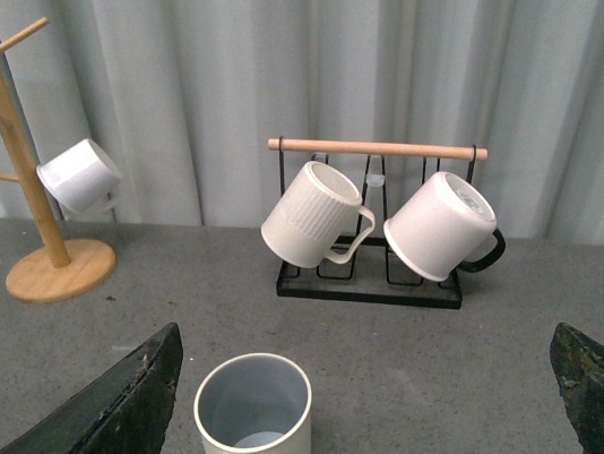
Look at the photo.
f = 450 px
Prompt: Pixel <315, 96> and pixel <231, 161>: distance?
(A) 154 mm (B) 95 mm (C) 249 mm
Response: A

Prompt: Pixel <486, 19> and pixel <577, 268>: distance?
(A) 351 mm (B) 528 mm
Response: A

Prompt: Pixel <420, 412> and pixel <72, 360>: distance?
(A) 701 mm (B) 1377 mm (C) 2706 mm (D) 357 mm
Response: D

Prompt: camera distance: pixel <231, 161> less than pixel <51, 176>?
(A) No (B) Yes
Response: A

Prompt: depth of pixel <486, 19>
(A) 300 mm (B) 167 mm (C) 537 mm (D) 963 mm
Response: C

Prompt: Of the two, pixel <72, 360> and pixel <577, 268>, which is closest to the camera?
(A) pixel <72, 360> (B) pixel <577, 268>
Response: A

